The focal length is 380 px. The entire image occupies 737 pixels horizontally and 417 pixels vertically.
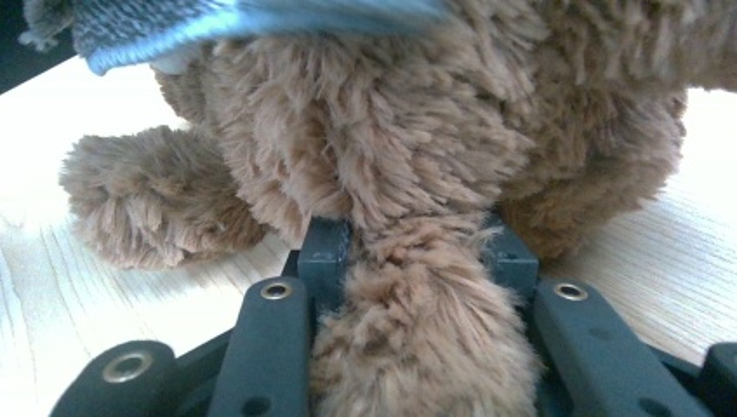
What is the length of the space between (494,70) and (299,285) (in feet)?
0.174

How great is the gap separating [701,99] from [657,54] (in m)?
0.133

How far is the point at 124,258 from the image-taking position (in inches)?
5.24

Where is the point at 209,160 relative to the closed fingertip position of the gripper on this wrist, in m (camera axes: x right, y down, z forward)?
(-0.068, -0.024, 0.029)

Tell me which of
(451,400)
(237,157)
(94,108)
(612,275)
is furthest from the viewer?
(94,108)

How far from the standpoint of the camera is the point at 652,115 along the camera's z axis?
7.8 cm

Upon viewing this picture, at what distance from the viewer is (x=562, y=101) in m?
0.072

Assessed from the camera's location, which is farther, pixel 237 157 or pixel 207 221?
pixel 207 221

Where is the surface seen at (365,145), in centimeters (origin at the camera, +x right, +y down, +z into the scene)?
(0.0, -1.2, 7.1)

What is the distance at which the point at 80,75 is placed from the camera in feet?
1.277

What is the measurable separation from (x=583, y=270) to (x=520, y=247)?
0.151 feet

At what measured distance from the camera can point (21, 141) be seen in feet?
1.015

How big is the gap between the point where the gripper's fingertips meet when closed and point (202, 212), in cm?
7.3

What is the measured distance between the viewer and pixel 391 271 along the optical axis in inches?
2.77

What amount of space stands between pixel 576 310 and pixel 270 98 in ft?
0.227

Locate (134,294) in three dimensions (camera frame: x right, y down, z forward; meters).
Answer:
(-0.102, 0.038, 0.164)

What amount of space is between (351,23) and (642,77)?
0.169 ft

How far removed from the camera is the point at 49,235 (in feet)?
0.689

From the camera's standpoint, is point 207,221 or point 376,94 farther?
point 207,221

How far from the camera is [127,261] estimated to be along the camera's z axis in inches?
5.32

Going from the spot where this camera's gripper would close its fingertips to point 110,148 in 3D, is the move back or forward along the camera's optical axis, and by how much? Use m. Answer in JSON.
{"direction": "forward", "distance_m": 0.022}

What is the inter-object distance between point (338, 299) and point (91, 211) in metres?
0.099

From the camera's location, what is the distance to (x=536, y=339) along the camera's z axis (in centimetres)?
7.1

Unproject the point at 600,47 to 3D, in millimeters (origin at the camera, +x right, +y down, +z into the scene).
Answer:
(39, -27, 63)

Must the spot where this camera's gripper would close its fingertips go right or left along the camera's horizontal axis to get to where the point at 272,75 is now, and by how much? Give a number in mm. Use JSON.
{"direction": "left", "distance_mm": 27}

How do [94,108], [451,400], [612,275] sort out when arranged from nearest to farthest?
[451,400]
[612,275]
[94,108]

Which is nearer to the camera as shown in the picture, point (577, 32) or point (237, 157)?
point (577, 32)
